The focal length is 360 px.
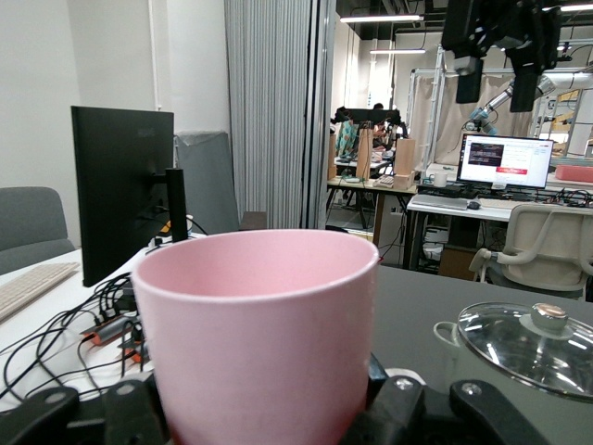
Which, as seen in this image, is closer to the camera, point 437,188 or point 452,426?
point 452,426

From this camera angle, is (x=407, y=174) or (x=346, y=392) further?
(x=407, y=174)

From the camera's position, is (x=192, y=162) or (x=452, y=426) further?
(x=192, y=162)

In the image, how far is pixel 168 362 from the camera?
0.286 ft

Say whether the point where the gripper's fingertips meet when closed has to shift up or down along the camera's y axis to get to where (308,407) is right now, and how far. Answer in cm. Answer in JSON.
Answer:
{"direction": "up", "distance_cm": 1.9}

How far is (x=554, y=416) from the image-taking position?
45.2cm

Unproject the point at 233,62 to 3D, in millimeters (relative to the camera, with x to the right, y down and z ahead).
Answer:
(-440, -1099, 2399)

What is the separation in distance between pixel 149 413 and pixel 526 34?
1.581 feet

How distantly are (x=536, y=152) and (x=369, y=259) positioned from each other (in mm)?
2628

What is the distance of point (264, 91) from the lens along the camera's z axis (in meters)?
2.359

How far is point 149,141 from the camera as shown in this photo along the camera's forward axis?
863 mm

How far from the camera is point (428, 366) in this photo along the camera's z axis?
27.27 inches

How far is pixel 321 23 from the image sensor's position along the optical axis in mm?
1048

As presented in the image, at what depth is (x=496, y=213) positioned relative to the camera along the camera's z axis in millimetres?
1993

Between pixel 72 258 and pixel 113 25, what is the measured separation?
1582 millimetres

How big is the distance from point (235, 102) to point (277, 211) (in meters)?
0.805

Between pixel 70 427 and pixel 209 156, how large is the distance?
236.9cm

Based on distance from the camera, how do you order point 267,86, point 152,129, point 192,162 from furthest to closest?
point 267,86 > point 192,162 > point 152,129

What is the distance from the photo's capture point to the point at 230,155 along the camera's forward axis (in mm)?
2587

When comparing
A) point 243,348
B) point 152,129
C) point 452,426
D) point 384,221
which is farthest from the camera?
point 384,221

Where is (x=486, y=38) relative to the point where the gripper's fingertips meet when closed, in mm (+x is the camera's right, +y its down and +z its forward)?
(210, -262, 214)

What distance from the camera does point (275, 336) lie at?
0.078 metres

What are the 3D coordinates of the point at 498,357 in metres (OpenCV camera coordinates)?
(0.280, 0.184, 0.500)

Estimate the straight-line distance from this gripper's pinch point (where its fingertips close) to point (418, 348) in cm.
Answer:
66.7

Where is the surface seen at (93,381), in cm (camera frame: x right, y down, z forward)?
(-35.9, 27.0, 62.0)

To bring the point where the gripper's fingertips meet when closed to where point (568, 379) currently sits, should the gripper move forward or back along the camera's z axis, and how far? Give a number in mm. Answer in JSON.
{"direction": "forward", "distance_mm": 292}

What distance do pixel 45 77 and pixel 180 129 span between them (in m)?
0.814
